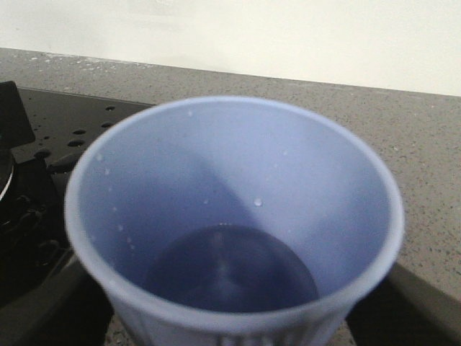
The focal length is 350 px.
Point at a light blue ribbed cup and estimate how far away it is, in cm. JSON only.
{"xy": [184, 166], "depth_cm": 11.9}
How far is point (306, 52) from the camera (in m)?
0.377
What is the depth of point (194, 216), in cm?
13.1
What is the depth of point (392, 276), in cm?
8.6
